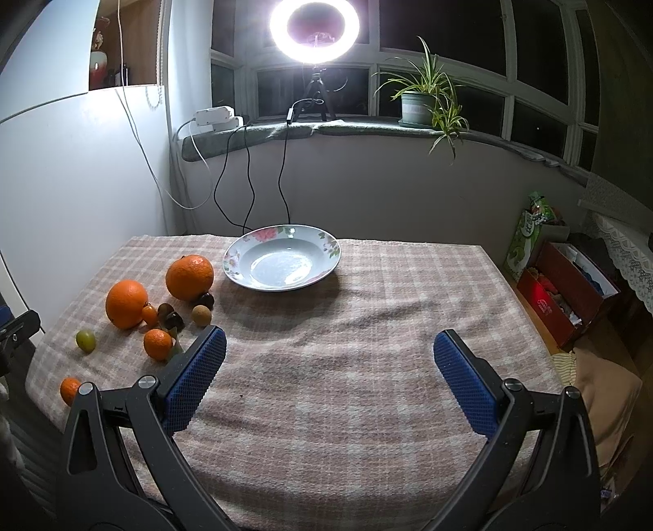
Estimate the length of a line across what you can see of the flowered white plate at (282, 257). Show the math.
Actual size ≈ 17.7 cm
Edge pixels: (223, 258), (339, 258)
Apparent size = 339 - 223 = 116 px
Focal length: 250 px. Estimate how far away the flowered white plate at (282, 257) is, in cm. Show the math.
Distance = focal length × actual size / apparent size = 250 × 17.7 / 116 = 38.1 cm
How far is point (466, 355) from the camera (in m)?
0.082
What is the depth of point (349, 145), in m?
0.633
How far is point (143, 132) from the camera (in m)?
0.498
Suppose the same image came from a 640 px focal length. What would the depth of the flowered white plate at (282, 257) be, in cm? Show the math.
Distance = focal length × actual size / apparent size = 640 × 17.7 / 116 = 97.7 cm
